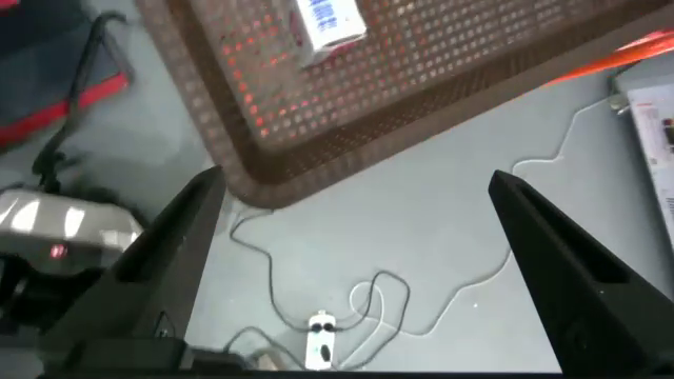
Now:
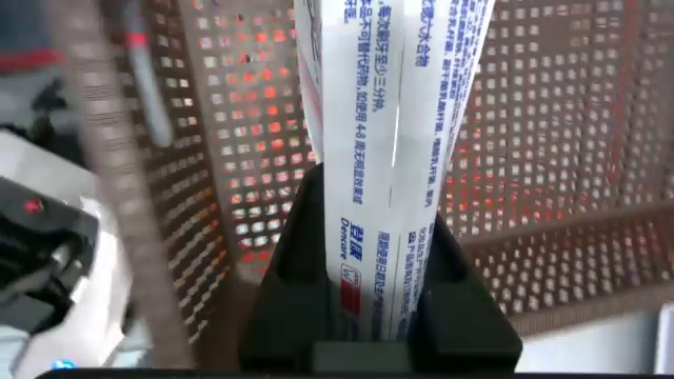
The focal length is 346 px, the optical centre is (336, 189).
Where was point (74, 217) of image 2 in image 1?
[97, 254]
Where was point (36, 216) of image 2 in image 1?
[62, 261]
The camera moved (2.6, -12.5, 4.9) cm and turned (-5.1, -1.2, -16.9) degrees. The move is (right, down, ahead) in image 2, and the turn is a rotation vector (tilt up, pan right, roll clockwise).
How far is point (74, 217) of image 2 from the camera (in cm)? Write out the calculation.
Match in image 1: (97, 254)
Lens distortion: small
Corrected for the turn = (97, 254) rotated by (5.1, 1.2, 16.9) degrees = (104, 153)
Disparity in y = 153 - 217 = -64 px
Pixels from centre = 153 - 189 = -36 px
Depth = (focal length × move down - pixels from centre × move ahead) / disparity = (346 × (-12.5) - (-36) × 4.9) / (-64) = (-4325 - (-176.4)) / (-64) = -4148.6 / (-64) = 64.8 cm
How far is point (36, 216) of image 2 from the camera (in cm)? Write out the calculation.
Match in image 1: (62, 261)
Lens distortion: small
Corrected for the turn = (62, 261) rotated by (5.1, 1.2, 16.9) degrees = (70, 149)
Disparity in y = 149 - 216 = -67 px
Pixels from centre = 149 - 189 = -40 px
Depth = (focal length × move down - pixels from centre × move ahead) / disparity = (346 × (-12.5) - (-40) × 4.9) / (-67) = (-4325 - (-196)) / (-67) = -4129 / (-67) = 61.6 cm
